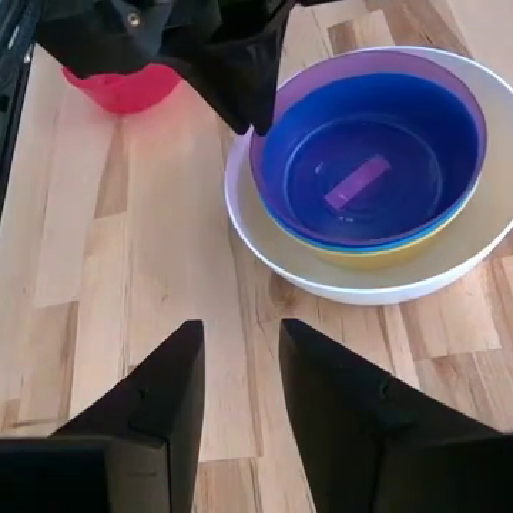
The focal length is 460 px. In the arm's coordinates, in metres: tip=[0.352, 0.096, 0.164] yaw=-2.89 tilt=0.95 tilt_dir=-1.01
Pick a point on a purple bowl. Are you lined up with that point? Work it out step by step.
Purple bowl: pixel (381, 225)
Going straight down, the gripper lands at: (352, 443)
Gap right in the picture: about 0.037 m
Gap up in the picture: about 0.109 m
Picture right, in the arm's axes = (cos(yaw), sin(yaw)) = (cos(-2.89), sin(-2.89)) = (-0.969, -0.249)
Picture up, in the arm's axes = (-sin(yaw), cos(yaw)) = (0.249, -0.969)
Move = gap right * picture right + gap up * picture up = 0.037 * (-0.969, -0.249) + 0.109 * (0.249, -0.969) = (-0.009, -0.115) m
Goal = tip + move = (0.352, 0.096) + (-0.009, -0.115) = (0.343, -0.019) m
Length of the move = sqrt((-0.009)^2 + (-0.115)^2) = 0.115 m
Lined up (within 0.02 m)? 0.115 >= 0.02, so no
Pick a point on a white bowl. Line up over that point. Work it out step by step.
White bowl: pixel (389, 285)
Going straight down, the gripper lands at: (352, 443)
Gap right in the picture: about 0.034 m
Gap up in the picture: about 0.061 m
Picture right, in the arm's axes = (cos(yaw), sin(yaw)) = (cos(-2.89), sin(-2.89)) = (-0.969, -0.249)
Picture up, in the arm's axes = (-sin(yaw), cos(yaw)) = (0.249, -0.969)
Move = gap right * picture right + gap up * picture up = 0.034 * (-0.969, -0.249) + 0.061 * (0.249, -0.969) = (-0.018, -0.068) m
Goal = tip + move = (0.352, 0.096) + (-0.018, -0.068) = (0.334, 0.028) m
Length of the move = sqrt((-0.018)^2 + (-0.068)^2) = 0.070 m
Lined up to begin with (within 0.02 m)? 0.070 >= 0.02, so no
